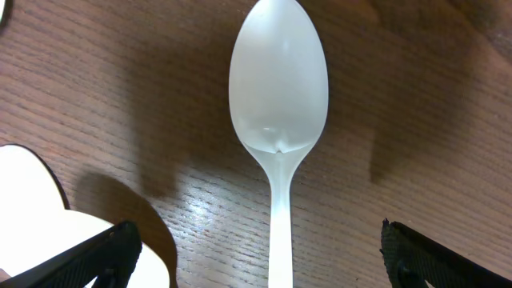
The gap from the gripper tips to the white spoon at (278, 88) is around 55 millimetres.
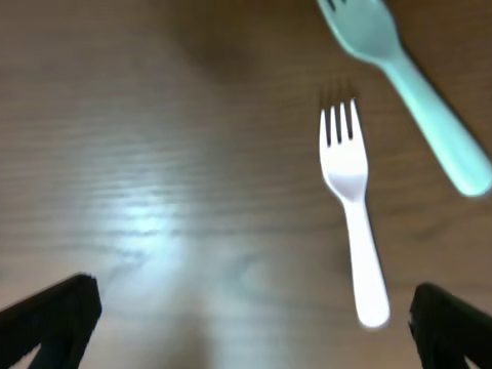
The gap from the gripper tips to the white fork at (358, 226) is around 126 millimetres.
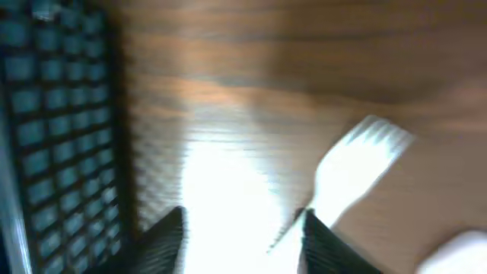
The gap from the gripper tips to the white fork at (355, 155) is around 91 millimetres.
